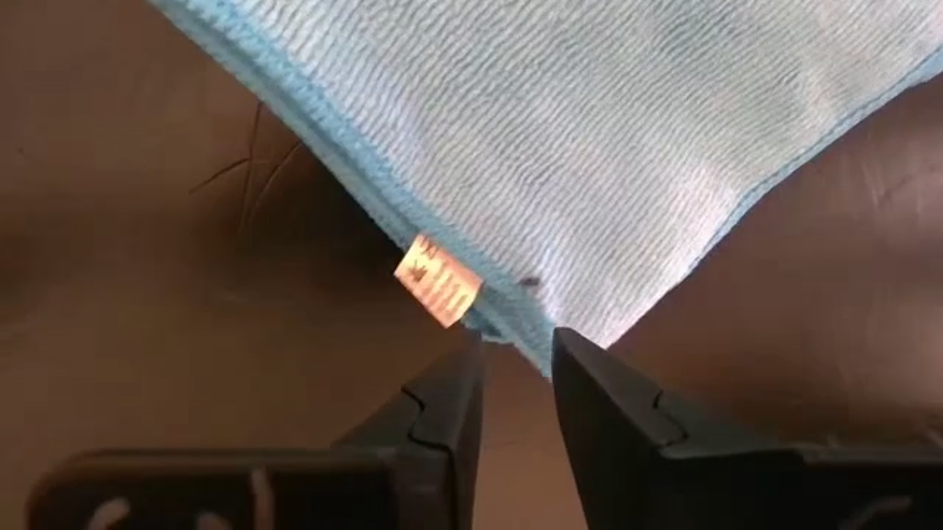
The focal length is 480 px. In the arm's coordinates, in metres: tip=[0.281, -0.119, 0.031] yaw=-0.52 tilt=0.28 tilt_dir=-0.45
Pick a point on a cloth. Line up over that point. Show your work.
Cloth: pixel (562, 133)
Going straight down, the gripper lands at: (494, 319)
Gap right in the image ≈ 0.021 m
Gap up in the image ≈ 0.046 m
Image right, in the arm's axes = (cos(yaw), sin(yaw)) = (cos(-0.52), sin(-0.52)) = (0.868, -0.497)
Image up, in the arm's axes = (-sin(yaw), cos(yaw)) = (0.497, 0.868)
Move = gap right · image right + gap up · image up = 0.021 · (0.868, -0.497) + 0.046 · (0.497, 0.868) = (0.041, 0.029) m
Goal = tip + move = (0.281, -0.119) + (0.041, 0.029) = (0.322, -0.090) m
Length of the move = √(0.041² + 0.029²) = 0.050 m
Lined up before moving (within 0.02 m)? 0.050 ≥ 0.02, so no
